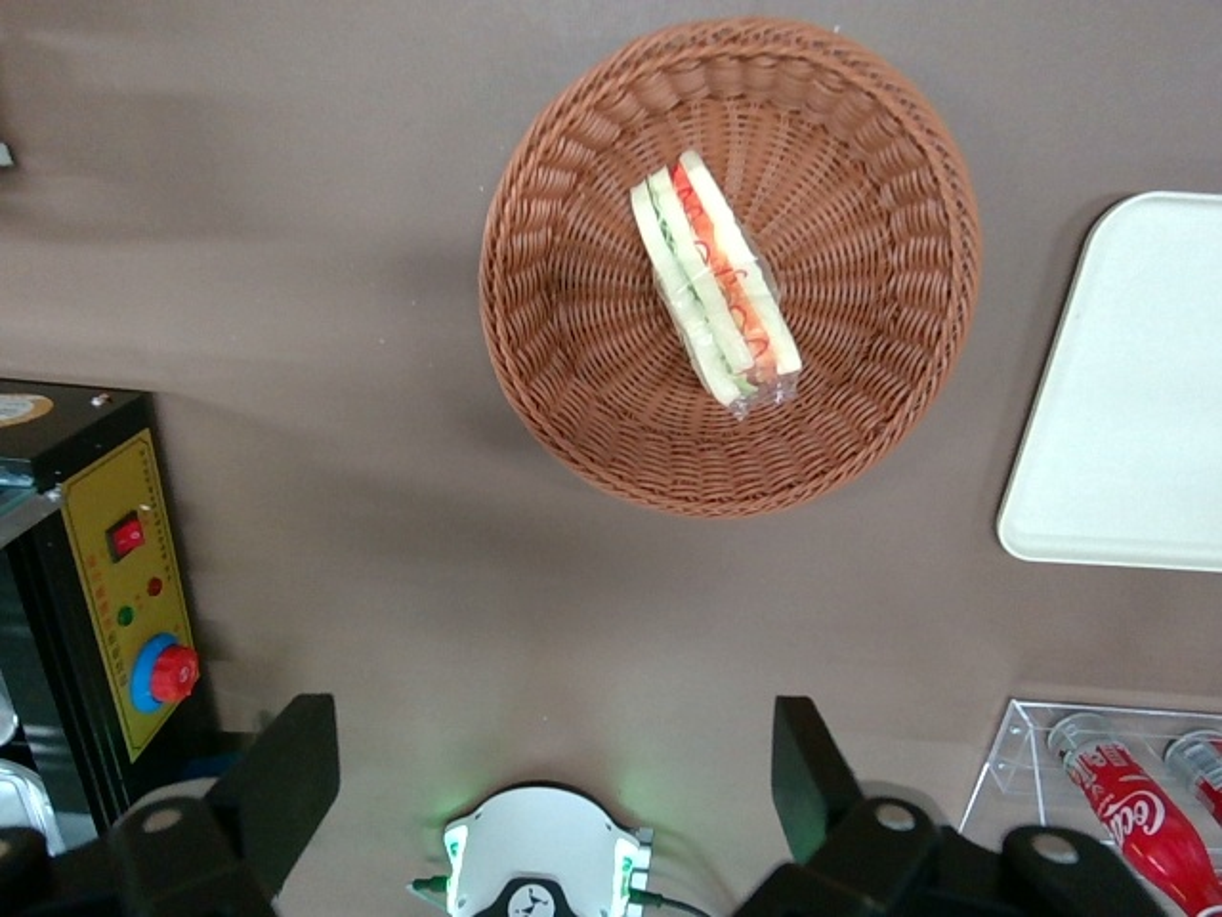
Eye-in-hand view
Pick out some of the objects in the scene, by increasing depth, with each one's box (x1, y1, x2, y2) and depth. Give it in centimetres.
- wrapped sandwich: [630, 151, 802, 418], 39.4 cm
- brown wicker basket: [481, 19, 980, 518], 44.9 cm
- black and yellow machine: [0, 380, 220, 848], 50.5 cm
- red soda bottle: [1048, 713, 1222, 917], 53.0 cm
- white tray: [999, 193, 1222, 571], 53.3 cm
- clear plastic container: [959, 699, 1222, 873], 67.0 cm

